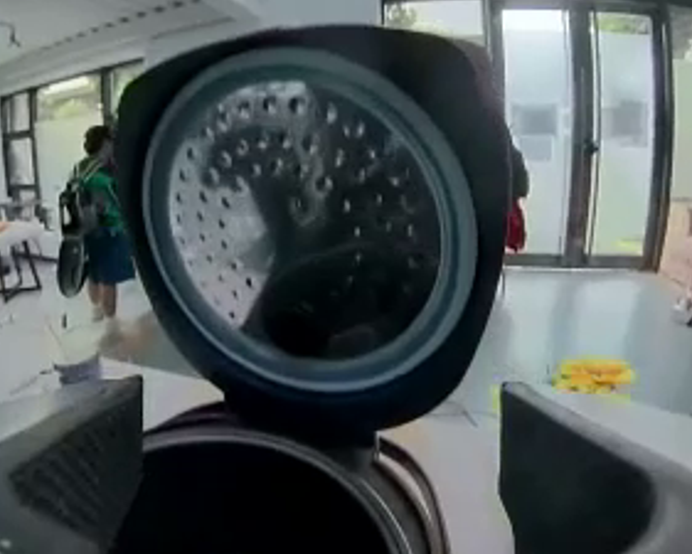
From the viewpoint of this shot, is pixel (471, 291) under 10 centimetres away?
No.
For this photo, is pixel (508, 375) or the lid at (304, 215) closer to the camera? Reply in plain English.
Comparing pixel (508, 375) with the lid at (304, 215), the nearer to the camera is the lid at (304, 215).
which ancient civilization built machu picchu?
the inca
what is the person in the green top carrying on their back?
a backpack
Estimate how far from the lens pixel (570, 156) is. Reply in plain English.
The distance between the lens and pixel (570, 156) is 289.1 centimetres.
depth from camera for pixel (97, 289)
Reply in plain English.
Pixel (97, 289) is at a depth of 261.9 centimetres.
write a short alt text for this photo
an open appliance with a raised lid, seen between two gripper fingers in a bright room.
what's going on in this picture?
a gripper is in front of a dark round pot-like appliance with its lid standing open, in a bright room with glass doors and people in the background.
